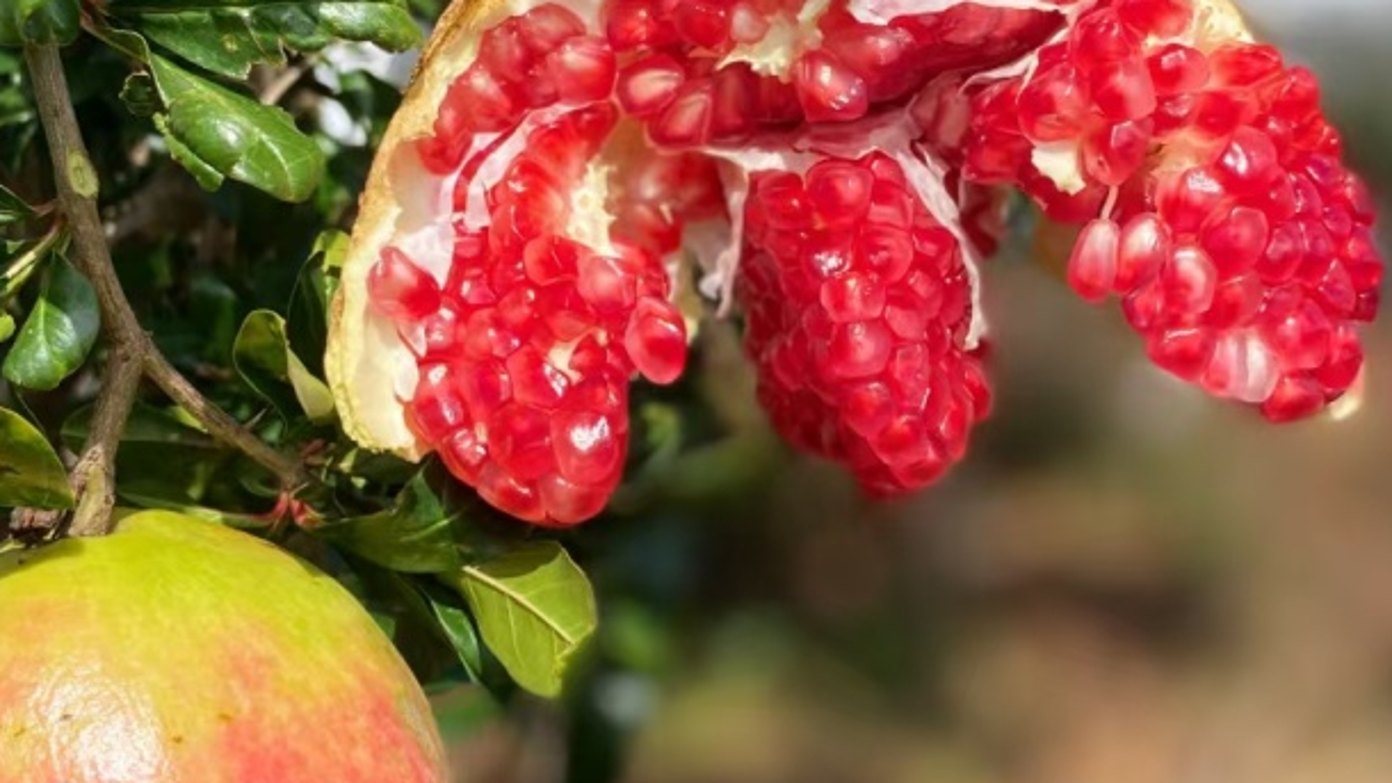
If I'm looking through this camera, how far away is the split open pomegranate near (834,160)? Measure in m. Answer: 0.462
